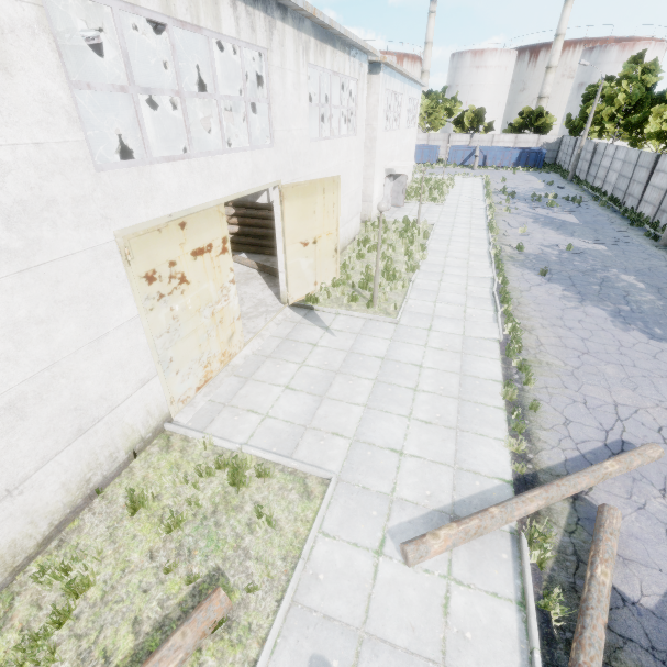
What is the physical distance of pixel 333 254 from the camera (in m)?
13.0

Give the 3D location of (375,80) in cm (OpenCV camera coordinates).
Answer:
(214, -1300, 1808)

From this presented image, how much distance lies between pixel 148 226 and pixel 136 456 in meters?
4.29

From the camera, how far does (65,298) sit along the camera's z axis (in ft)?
16.2

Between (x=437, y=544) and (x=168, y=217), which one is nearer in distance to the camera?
(x=437, y=544)

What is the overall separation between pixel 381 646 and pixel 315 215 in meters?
10.6

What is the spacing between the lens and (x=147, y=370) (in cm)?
664

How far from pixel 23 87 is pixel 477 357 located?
33.0 feet

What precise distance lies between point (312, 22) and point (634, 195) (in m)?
26.8

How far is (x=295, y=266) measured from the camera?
11584 mm

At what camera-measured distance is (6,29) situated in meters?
3.82

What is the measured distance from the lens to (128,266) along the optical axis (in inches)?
227

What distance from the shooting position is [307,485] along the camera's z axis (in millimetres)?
6283

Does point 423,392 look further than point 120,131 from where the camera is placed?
No

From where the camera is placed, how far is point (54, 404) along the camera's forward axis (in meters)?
5.06

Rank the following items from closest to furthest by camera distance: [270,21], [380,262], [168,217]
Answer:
[168,217], [270,21], [380,262]

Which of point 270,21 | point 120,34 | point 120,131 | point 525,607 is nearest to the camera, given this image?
point 525,607

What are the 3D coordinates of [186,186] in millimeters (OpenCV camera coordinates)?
(-2825, -2823, 6724)

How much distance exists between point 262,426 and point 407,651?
439 centimetres

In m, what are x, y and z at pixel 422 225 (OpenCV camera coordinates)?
(5.35, -6.48, 21.17)

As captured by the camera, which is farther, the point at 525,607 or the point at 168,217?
the point at 168,217

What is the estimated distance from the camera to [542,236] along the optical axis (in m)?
19.7

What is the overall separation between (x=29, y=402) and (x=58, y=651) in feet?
10.1
